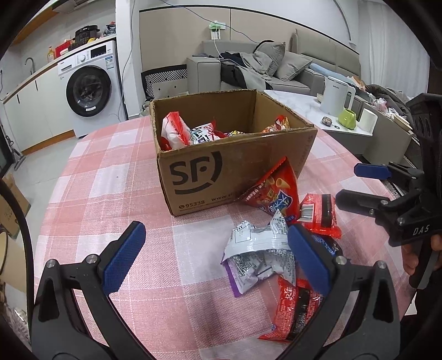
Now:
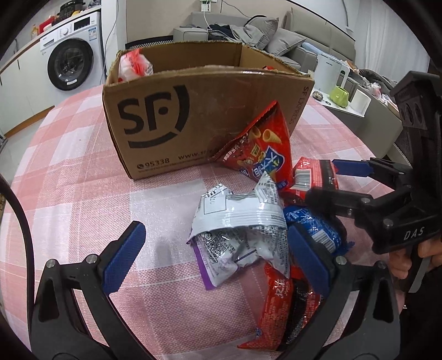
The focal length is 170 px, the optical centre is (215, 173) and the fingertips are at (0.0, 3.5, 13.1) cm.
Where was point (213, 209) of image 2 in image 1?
[241, 239]
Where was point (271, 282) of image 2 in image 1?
[282, 289]
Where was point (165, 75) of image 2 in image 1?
[206, 144]
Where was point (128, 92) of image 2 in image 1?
[178, 157]
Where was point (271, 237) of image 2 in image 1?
[281, 257]
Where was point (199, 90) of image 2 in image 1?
[229, 153]
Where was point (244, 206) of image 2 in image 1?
[263, 236]
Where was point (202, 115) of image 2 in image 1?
[231, 169]
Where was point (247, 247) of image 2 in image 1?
[265, 265]
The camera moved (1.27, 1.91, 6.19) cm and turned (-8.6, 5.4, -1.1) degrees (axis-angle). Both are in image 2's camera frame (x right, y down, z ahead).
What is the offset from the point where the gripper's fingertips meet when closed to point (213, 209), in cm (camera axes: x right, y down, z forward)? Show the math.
Same point in image 1: (241, 239)
Lens distortion: too large to triangulate
Estimated depth ≈ 13.4 cm
Right of the camera = (x - centre x) × depth / focal length = (213 - 215) × 13.4 / 170 = -0.2 cm
Down from the camera = (y - centre y) × depth / focal length = (209 - 173) × 13.4 / 170 = 2.8 cm
From the fingertips = (right, down, depth) - fingertips = (-0.2, 2.8, 13.4) - (0.0, 3.5, 13.1) = (-0.2, -0.7, 0.3) cm
Between the fingers? maybe
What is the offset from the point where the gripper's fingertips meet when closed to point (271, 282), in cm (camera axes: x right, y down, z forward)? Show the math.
Same point in image 1: (282, 289)
Lens distortion: too large to triangulate
Estimated depth ≈ 12.3 cm
Right of the camera ≈ 4.9 cm
Down from the camera ≈ 9.6 cm
From the fingertips = (right, down, depth) - fingertips = (4.9, 9.6, 12.3) - (0.0, 3.5, 13.1) = (4.9, 6.1, -0.8) cm
Between the fingers? no
